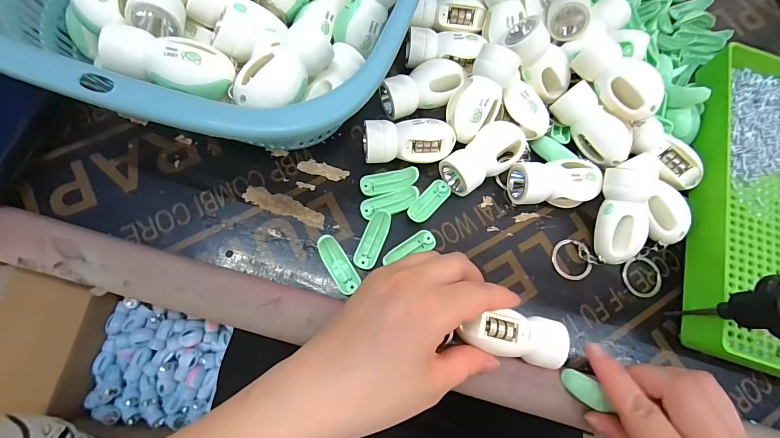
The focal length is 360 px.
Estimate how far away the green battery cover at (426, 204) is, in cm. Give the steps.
Endpoints: (447, 183), (411, 220)
Real size: about 3.6 cm
Apparent size = sqrt((447 - 411)^2 + (220 - 183)^2) = 52 px
Depth = focal length * real size / apparent size = 360 * 3.6 / 52 = 24.9 cm
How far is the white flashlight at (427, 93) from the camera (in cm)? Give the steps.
Endpoints: (380, 98), (466, 74)
Real size: about 6.8 cm
Apparent size = sqrt((466 - 380)^2 + (98 - 74)^2) = 89 px
Depth = focal length * real size / apparent size = 360 * 6.8 / 89 = 27.5 cm
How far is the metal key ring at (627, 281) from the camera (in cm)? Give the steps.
Endpoints: (641, 255), (641, 298)
Real size: about 3.1 cm
Apparent size = 298 - 255 = 43 px
Depth = focal length * real size / apparent size = 360 * 3.1 / 43 = 26.0 cm
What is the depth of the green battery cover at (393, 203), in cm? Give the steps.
Endpoints: (360, 212), (419, 194)
Real size: about 4.3 cm
Apparent size = sqrt((419 - 360)^2 + (212 - 194)^2) = 62 px
Depth = focal length * real size / apparent size = 360 * 4.3 / 62 = 25.0 cm
